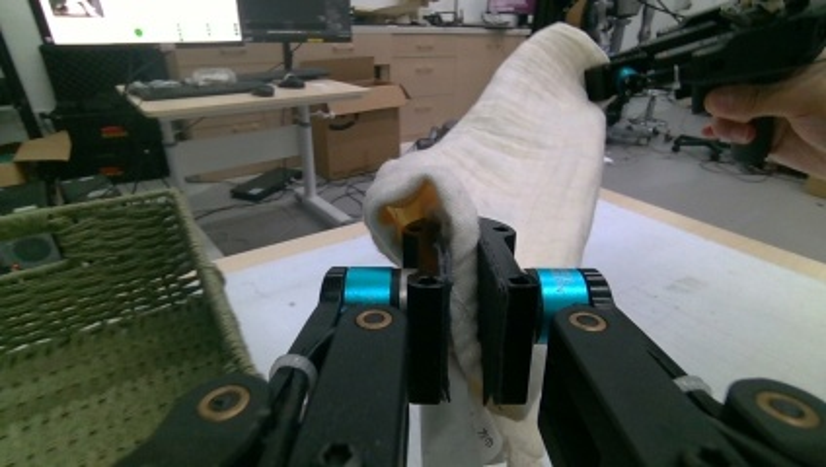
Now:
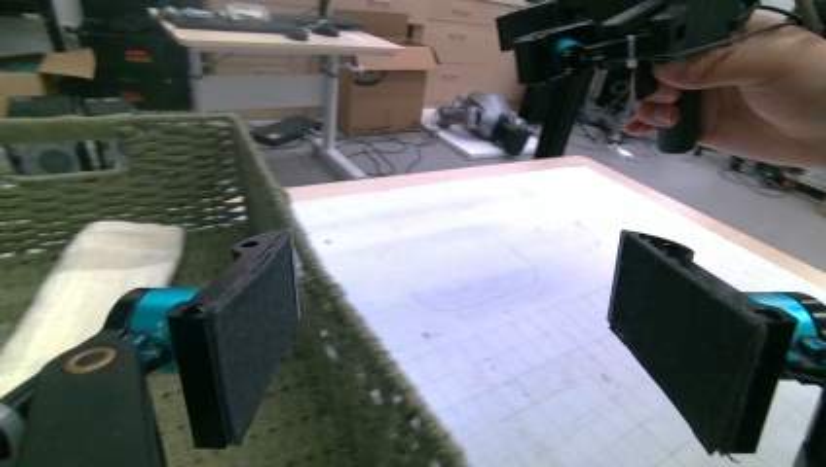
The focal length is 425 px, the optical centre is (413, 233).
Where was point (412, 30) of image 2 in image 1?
[379, 70]
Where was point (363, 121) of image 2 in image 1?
[342, 164]
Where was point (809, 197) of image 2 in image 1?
[791, 177]
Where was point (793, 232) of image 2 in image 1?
[783, 214]
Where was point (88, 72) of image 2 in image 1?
[65, 154]
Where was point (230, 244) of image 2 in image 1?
[187, 322]
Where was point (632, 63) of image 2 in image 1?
moved
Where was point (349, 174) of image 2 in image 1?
[333, 218]
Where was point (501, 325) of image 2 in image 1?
hidden
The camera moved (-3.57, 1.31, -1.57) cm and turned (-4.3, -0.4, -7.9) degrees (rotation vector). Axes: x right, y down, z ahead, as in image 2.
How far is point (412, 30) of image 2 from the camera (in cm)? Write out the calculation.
Match in image 1: (379, 70)
Lens distortion: small
Corrected for the turn = (379, 70) rotated by (4.3, 0.4, 7.9) degrees = (407, 29)
Parallax in x = 407 − 412 = -5 px, too small to triangulate
Depth ≈ 278.9 cm
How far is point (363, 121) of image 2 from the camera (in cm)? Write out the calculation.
Match in image 1: (342, 164)
Lens distortion: small
Corrected for the turn = (342, 164) rotated by (4.3, 0.4, 7.9) degrees = (356, 122)
Parallax in x = 356 − 363 = -7 px, too small to triangulate
Depth ≈ 256.5 cm
